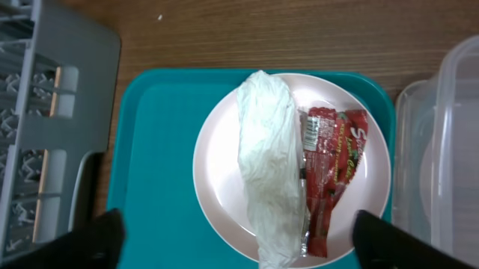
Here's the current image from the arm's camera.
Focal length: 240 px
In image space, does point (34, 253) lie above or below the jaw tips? below
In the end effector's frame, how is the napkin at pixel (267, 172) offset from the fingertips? 2.9 cm to the right / 6.0 cm down / 12.7 cm forward
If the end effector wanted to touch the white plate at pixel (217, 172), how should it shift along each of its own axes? 2.2 cm to the left / 7.3 cm down / 14.6 cm forward
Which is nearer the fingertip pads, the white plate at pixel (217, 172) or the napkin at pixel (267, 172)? the napkin
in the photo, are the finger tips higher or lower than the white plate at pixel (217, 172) lower
